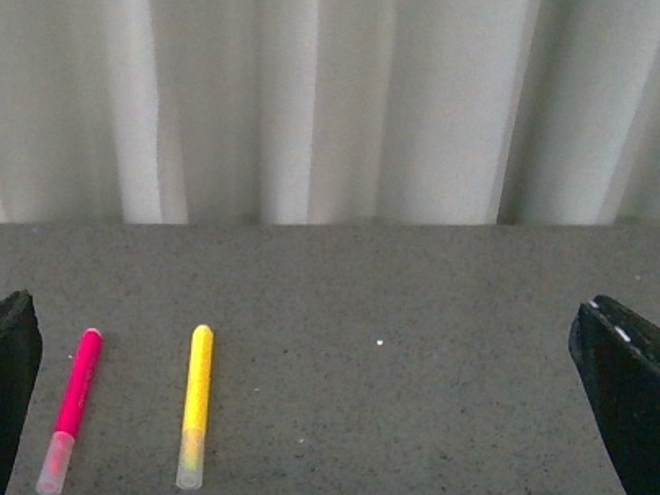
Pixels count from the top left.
400 mm forward along the gripper axis — would that still leave it short of the pink pen? Answer yes or no.
no

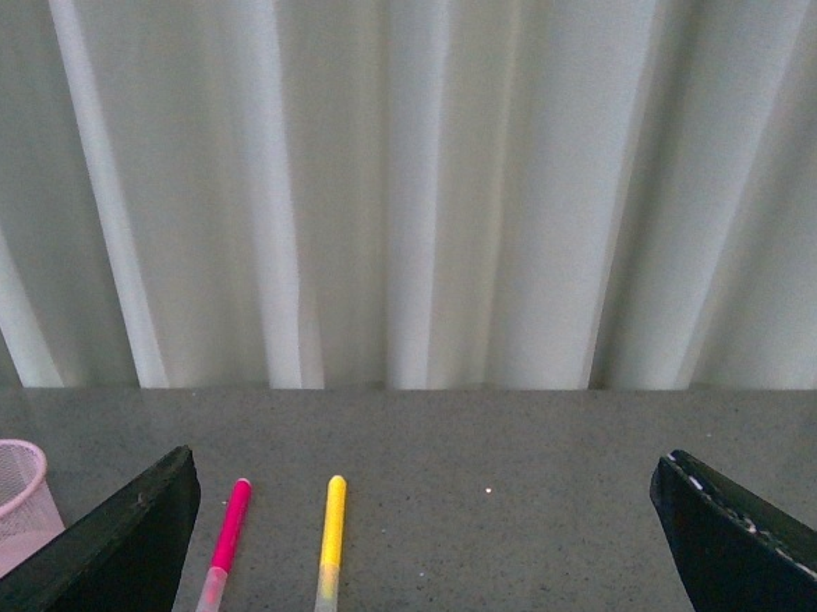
370 mm forward along the gripper axis — would that still leave it short of the pink pen? Answer yes or no.
no

